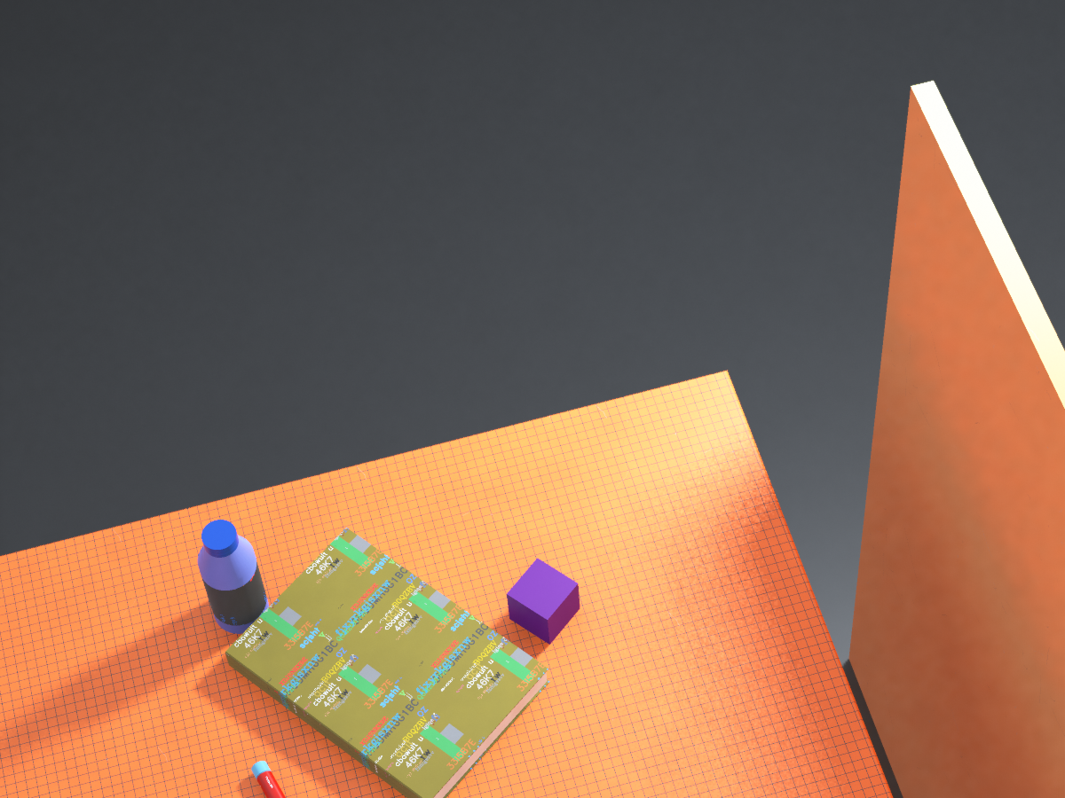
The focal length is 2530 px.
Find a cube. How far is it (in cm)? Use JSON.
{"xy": [543, 601], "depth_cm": 218.8}
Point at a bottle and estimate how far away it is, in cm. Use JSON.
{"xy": [231, 577], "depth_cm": 216.0}
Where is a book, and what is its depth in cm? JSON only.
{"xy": [388, 668], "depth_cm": 218.2}
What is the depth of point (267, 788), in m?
2.136
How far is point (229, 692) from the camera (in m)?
2.205
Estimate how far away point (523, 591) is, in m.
2.195
